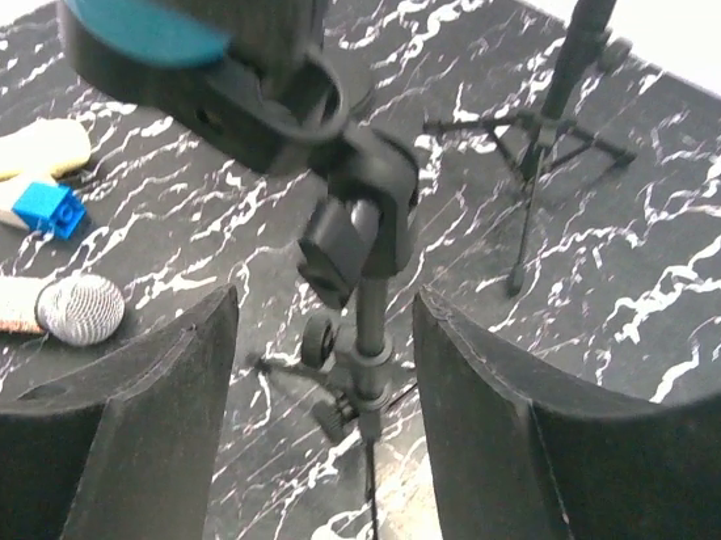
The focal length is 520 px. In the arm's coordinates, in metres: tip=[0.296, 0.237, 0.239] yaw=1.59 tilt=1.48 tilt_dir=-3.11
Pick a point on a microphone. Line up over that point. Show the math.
Microphone: pixel (79, 309)
Going straight down, the gripper lands at: (341, 424)
Offset right in the image ≈ -0.181 m
Offset up in the image ≈ 0.088 m
Image right, in the arm's axes = (cos(yaw), sin(yaw)) = (cos(1.59), sin(1.59)) = (-0.019, 1.000)
Image up, in the arm's axes = (-sin(yaw), cos(yaw)) = (-1.000, -0.019)
Move = offset right × image right + offset up × image up = -0.181 × (-0.019, 1.000) + 0.088 × (-1.000, -0.019) = (-0.085, -0.183) m
Goal = tip + move = (0.296, 0.237) + (-0.085, -0.183) = (0.211, 0.054) m
Length of the move = √((-0.085)² + (-0.183)²) = 0.202 m
Lined up to begin with (within 0.02 m)? 0.202 ≥ 0.02, so no
